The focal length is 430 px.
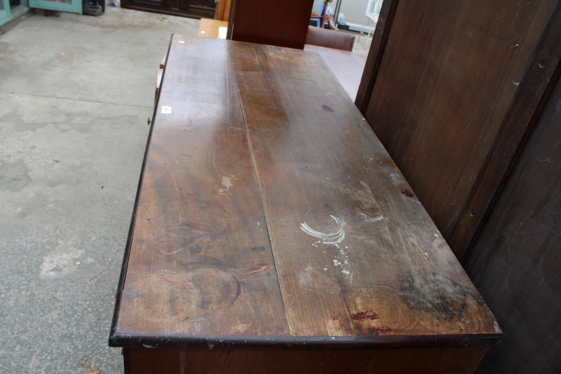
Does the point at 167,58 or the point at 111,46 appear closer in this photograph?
the point at 167,58

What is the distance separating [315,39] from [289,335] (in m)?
3.56

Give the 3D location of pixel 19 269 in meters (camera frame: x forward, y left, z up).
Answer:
(1.75, 1.07, -0.34)

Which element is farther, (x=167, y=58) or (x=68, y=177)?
(x=68, y=177)

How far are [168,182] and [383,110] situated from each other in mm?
965

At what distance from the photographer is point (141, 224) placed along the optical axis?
95 cm

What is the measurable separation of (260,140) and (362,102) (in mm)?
685

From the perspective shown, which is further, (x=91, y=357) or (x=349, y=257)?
(x=91, y=357)

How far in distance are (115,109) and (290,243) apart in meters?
2.70

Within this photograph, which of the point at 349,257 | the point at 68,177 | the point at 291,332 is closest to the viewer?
the point at 291,332

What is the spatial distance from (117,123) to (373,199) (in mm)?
2386

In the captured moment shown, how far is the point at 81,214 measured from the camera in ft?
6.97

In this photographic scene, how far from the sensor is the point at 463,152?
1165 mm

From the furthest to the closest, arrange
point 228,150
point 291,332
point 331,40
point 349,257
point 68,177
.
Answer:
1. point 331,40
2. point 68,177
3. point 228,150
4. point 349,257
5. point 291,332

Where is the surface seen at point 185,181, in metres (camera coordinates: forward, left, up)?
(1.11, 0.25, 0.01)

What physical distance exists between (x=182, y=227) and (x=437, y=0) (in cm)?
109

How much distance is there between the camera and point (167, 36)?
17.2 feet

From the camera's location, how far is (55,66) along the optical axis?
12.4ft

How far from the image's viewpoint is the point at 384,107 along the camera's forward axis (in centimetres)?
168

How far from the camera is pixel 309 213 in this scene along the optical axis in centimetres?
109

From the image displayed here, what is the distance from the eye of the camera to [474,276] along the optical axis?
1.14 metres

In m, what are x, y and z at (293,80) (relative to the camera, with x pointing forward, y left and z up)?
(1.88, -0.06, 0.47)

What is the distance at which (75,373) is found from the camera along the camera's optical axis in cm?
142
